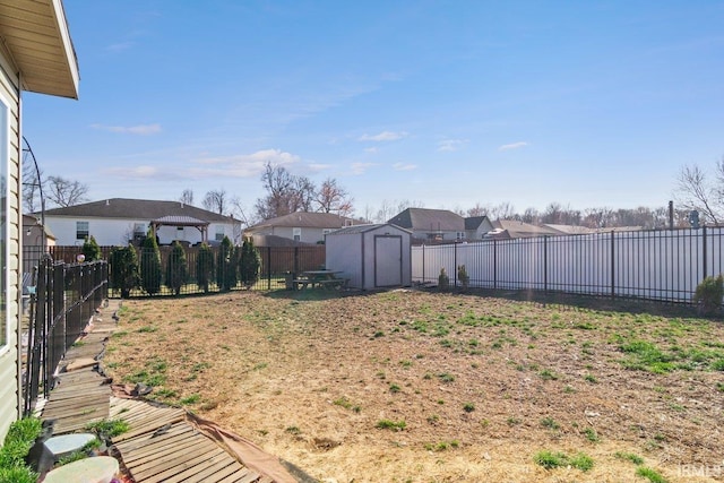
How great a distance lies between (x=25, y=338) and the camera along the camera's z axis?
19.4 feet

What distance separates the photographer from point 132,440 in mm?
2963

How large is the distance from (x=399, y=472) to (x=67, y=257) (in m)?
18.9

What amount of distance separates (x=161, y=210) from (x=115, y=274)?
18.8m

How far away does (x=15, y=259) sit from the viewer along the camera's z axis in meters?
3.01

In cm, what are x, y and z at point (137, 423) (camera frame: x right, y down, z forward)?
(-178, 145, 327)

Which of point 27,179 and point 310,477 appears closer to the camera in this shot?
point 310,477

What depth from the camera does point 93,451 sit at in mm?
2691

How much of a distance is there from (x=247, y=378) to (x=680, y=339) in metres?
6.26

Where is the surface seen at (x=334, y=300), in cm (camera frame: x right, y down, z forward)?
(-85, 181, 1269)

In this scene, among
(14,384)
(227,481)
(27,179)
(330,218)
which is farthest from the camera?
(330,218)

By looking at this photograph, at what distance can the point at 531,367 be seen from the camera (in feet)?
16.7

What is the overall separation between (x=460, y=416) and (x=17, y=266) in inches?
149

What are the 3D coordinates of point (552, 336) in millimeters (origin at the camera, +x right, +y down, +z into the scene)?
(3103, 1547, 6699)

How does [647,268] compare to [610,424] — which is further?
[647,268]

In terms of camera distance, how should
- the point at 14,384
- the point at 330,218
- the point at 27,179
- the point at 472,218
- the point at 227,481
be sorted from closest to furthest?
1. the point at 227,481
2. the point at 14,384
3. the point at 27,179
4. the point at 330,218
5. the point at 472,218

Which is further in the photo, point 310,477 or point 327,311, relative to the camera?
point 327,311

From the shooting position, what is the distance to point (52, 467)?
8.17ft

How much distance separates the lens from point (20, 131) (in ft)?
10.4

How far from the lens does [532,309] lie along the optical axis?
959 centimetres

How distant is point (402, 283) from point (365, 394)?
12.2 meters

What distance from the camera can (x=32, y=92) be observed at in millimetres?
3564

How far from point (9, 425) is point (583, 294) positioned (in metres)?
12.6
